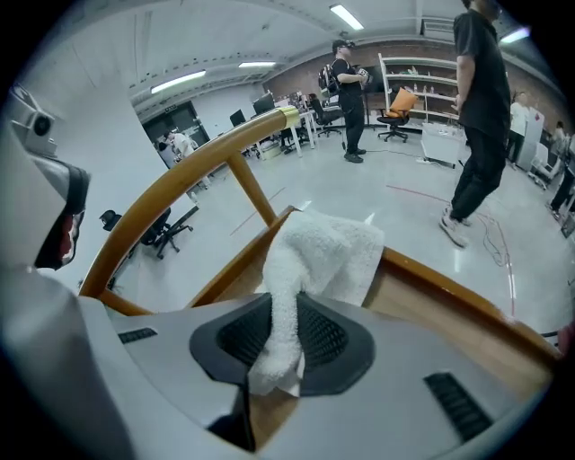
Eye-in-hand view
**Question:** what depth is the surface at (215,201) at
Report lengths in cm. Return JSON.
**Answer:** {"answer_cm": 221.3}

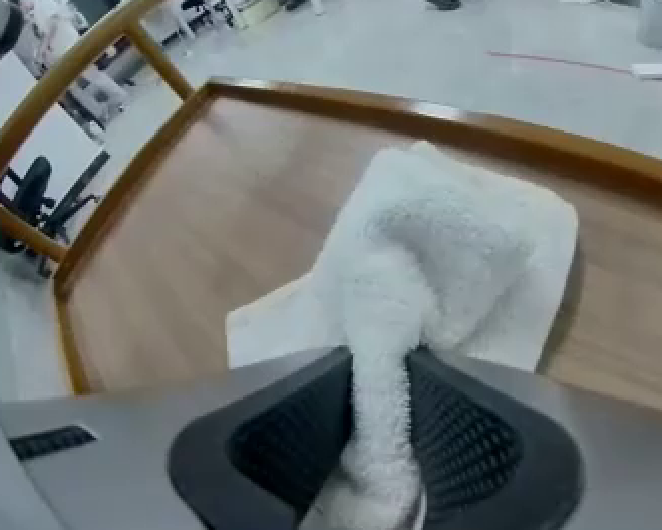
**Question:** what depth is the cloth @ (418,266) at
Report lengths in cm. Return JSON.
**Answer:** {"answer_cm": 9.7}

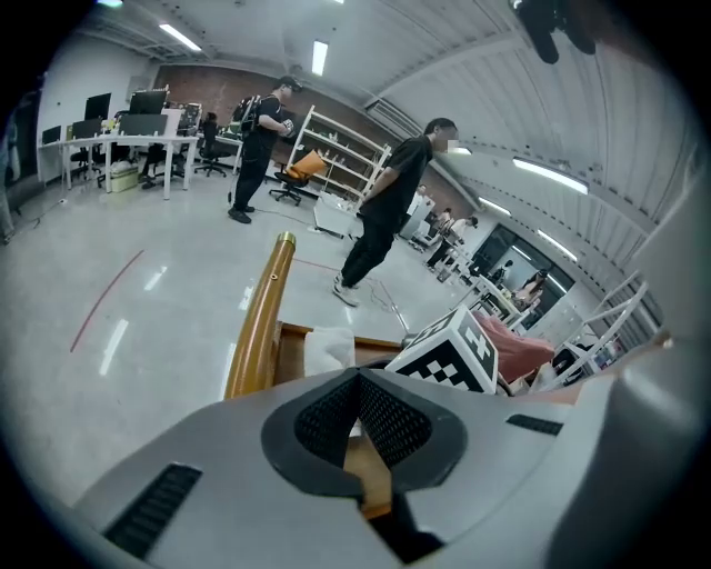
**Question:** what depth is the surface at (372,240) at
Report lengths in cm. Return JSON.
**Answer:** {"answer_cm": 121.5}

